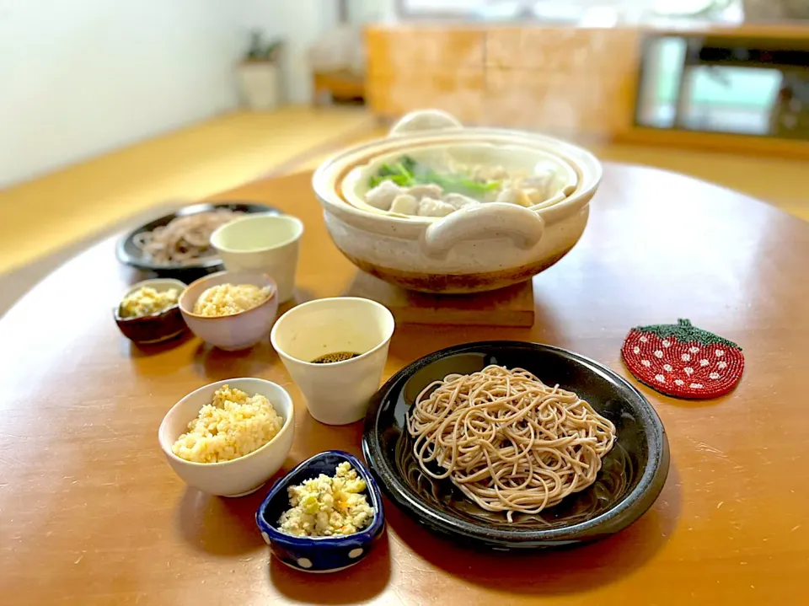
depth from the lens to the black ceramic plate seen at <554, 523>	66.4 centimetres
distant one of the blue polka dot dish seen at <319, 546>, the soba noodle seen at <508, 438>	the soba noodle
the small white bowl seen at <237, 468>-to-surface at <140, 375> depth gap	19.2 centimetres
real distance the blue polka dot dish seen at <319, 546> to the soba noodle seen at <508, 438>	19.0 centimetres
